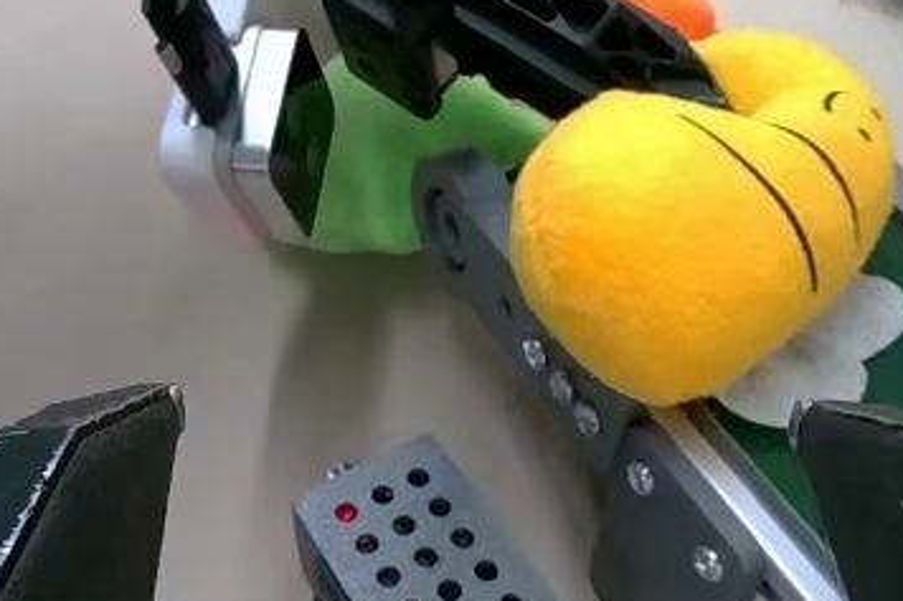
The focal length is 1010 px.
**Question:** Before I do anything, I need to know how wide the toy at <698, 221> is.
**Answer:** Approx. 2 in.

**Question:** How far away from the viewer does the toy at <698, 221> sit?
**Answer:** Approx. 7 in.

